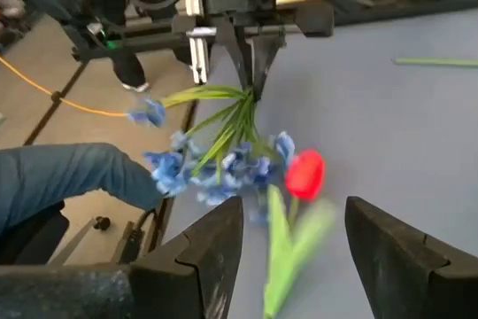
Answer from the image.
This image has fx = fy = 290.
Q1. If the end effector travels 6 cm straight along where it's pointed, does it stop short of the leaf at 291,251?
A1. Yes.

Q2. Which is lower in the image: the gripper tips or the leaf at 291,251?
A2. The leaf at 291,251.

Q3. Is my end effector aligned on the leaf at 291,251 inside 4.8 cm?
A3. No.

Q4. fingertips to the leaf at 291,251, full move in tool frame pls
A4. Right: 0.8 cm, down: 10.0 cm, forward: 10.2 cm.

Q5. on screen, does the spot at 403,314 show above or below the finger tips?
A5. Below.

